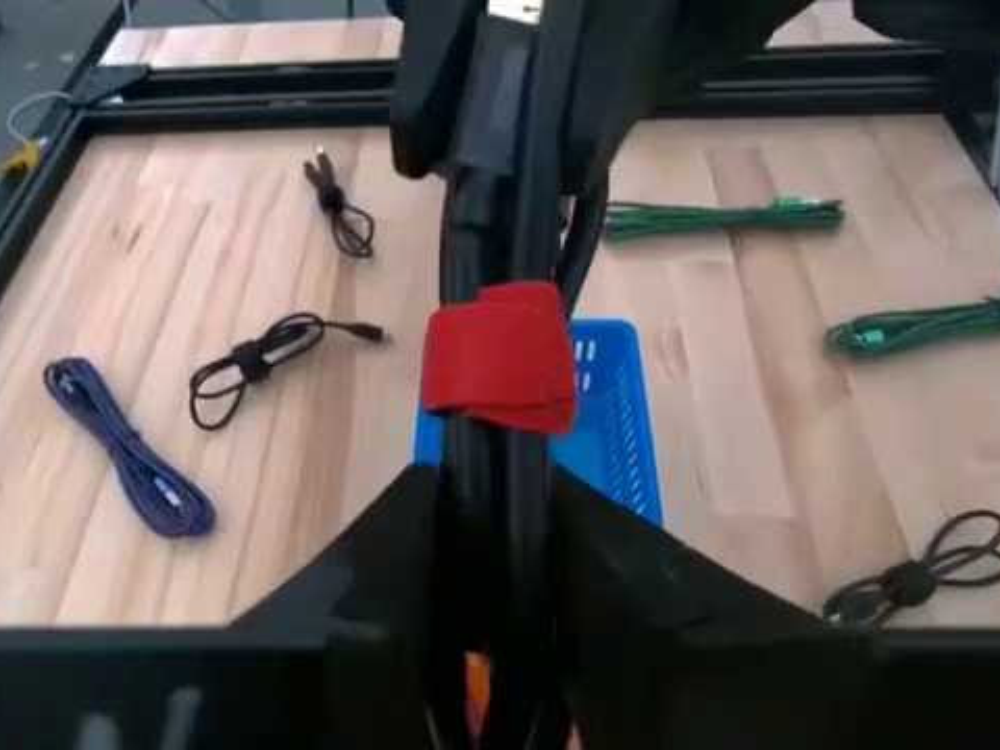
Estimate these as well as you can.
From the wrist camera, does the blue basket at (605, 451) show up left or right of the gripper? Tell me briefly.
Right, as far as I can tell.

Depth of the blue basket at (605, 451) from the viewer (mm)? Roughly is fine. Tell me briefly.
378 mm, roughly.

